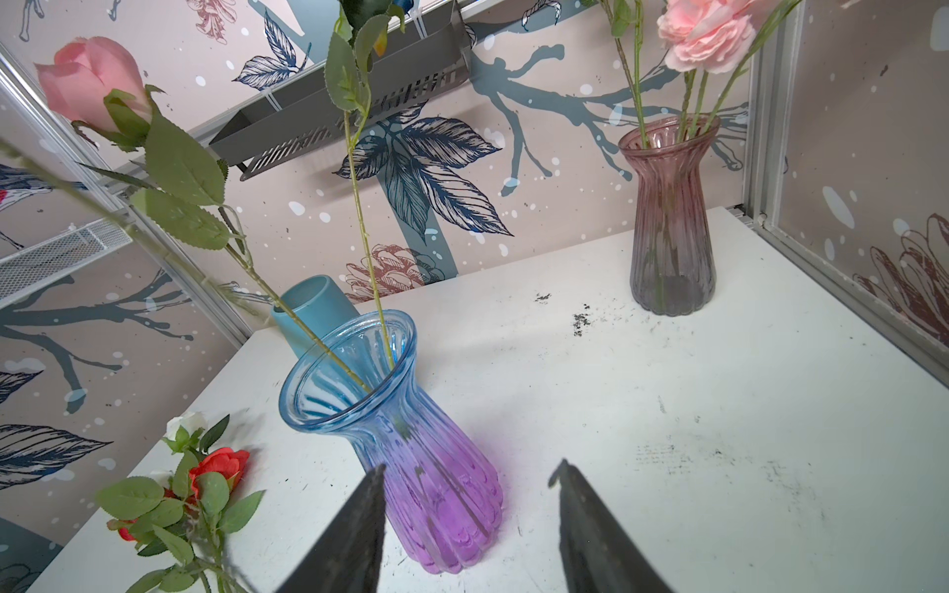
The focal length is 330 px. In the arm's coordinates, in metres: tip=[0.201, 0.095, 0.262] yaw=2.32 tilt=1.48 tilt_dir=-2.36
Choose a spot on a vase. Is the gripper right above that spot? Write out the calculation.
Vase: pixel (673, 266)
Going straight down, the gripper lands: below the picture
Offset right in the picture ≈ 0.204 m
Offset up in the picture ≈ 0.312 m
Picture right, in the arm's axes = (cos(yaw), sin(yaw)) = (cos(2.32), sin(2.32)) = (-0.681, 0.732)
Picture up, in the arm's axes = (-sin(yaw), cos(yaw)) = (-0.732, -0.681)
Move = offset right · picture right + offset up · picture up = 0.204 · (-0.681, 0.732) + 0.312 · (-0.732, -0.681) = (-0.367, -0.063) m
Target = tip + move = (0.201, 0.095) + (-0.367, -0.063) = (-0.166, 0.032) m
Distance to move = √((-0.367)² + (-0.063)²) = 0.372 m
Lined up (within 0.02 m)? 0.372 ≥ 0.02, so no
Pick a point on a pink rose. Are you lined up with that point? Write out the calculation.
Pink rose: pixel (94, 66)
Going straight down, the gripper lands: below the picture
Offset right in the picture ≈ -0.196 m
Offset up in the picture ≈ 0.207 m
Picture right, in the arm's axes = (cos(yaw), sin(yaw)) = (cos(2.32), sin(2.32)) = (-0.681, 0.732)
Picture up, in the arm's axes = (-sin(yaw), cos(yaw)) = (-0.732, -0.681)
Move = offset right · picture right + offset up · picture up = -0.196 · (-0.681, 0.732) + 0.207 · (-0.732, -0.681) = (-0.018, -0.284) m
Target = tip + move = (0.201, 0.095) + (-0.018, -0.284) = (0.183, -0.189) m
Distance to move = √((-0.018)² + (-0.284)²) = 0.285 m
Lined up (within 0.02 m)? 0.285 ≥ 0.02, so no
